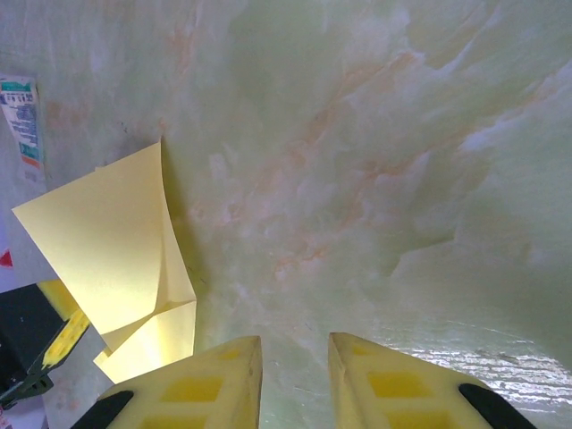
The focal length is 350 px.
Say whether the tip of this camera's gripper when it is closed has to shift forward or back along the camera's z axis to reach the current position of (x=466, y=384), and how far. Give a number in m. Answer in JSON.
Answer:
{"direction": "back", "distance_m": 0.029}

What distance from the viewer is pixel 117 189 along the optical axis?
0.206 metres

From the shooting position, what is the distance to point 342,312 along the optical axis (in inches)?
5.59

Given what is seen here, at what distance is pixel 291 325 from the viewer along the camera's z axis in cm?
16.2

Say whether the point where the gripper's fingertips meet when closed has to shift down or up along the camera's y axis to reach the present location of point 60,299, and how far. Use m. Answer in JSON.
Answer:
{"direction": "down", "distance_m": 0.023}

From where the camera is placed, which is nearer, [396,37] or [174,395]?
[174,395]

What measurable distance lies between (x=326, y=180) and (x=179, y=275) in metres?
0.119

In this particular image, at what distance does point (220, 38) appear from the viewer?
6.60 inches

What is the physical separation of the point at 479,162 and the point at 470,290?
4.0 cm

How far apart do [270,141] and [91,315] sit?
15.1 cm

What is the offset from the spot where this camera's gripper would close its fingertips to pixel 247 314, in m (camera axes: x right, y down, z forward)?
(-0.023, 0.016, 0.090)

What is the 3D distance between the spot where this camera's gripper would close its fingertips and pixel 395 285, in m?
0.050

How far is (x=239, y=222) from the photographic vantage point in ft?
0.581

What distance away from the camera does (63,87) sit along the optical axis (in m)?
0.315

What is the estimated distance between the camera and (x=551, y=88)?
8.9cm

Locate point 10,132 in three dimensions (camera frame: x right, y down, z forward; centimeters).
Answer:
(-37.5, -11.1, 46.3)

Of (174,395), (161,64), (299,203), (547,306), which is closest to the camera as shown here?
(174,395)

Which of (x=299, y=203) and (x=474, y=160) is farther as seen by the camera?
(x=299, y=203)

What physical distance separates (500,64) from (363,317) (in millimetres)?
96

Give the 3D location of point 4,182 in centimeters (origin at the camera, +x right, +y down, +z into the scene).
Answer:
(-43.5, -5.0, 52.8)

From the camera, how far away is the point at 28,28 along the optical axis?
355mm

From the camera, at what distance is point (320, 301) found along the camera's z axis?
149mm

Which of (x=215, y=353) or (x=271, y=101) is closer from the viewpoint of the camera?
(x=215, y=353)

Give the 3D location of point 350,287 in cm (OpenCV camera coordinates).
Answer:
(2.5, 2.9, 13.8)

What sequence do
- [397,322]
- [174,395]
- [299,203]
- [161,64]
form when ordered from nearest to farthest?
[174,395], [397,322], [299,203], [161,64]

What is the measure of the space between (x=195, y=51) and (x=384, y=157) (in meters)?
0.122
